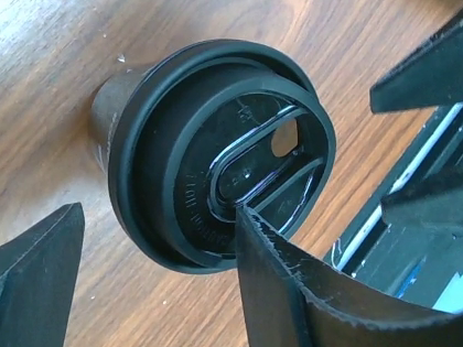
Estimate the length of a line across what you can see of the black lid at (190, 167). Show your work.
Real size ≈ 8.4 cm
Opposite edges: (116, 210), (315, 96)
Size in the image = sqrt((315 - 116)^2 + (210 - 96)^2) = 229 px
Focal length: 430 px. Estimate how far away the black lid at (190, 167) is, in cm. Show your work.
Depth = focal length * real size / size in the image = 430 * 8.4 / 229 = 15.8 cm
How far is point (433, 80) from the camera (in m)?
0.156
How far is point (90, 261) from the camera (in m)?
0.246
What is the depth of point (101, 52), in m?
0.231
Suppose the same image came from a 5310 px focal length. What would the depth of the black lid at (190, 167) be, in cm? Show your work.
Depth = focal length * real size / size in the image = 5310 * 8.4 / 229 = 194.8 cm
